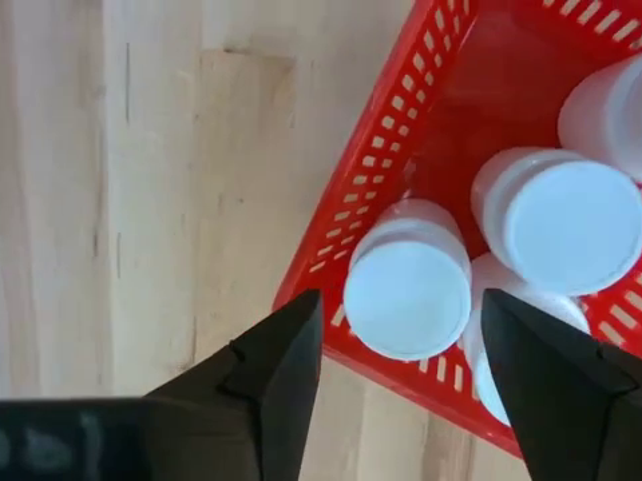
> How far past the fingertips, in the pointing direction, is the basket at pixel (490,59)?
The basket at pixel (490,59): 8.8 cm.
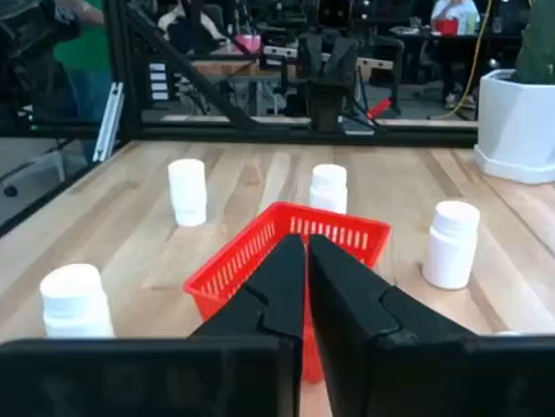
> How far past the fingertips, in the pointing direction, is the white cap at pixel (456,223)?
The white cap at pixel (456,223): 21.7 cm.
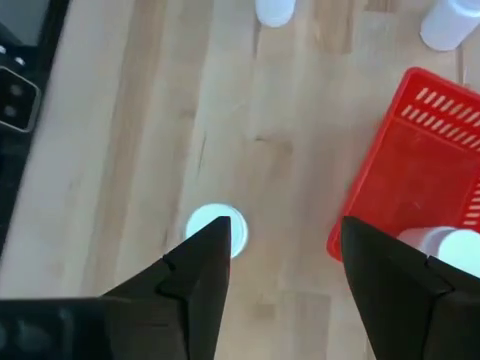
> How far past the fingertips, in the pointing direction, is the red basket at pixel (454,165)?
The red basket at pixel (454,165): 17.0 cm.
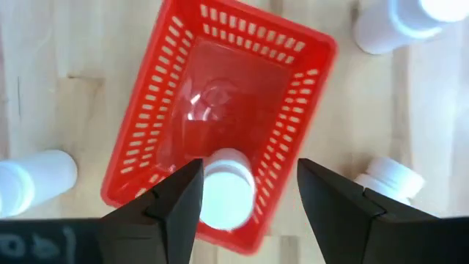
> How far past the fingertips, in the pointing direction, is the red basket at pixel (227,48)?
The red basket at pixel (227,48): 11.8 cm.
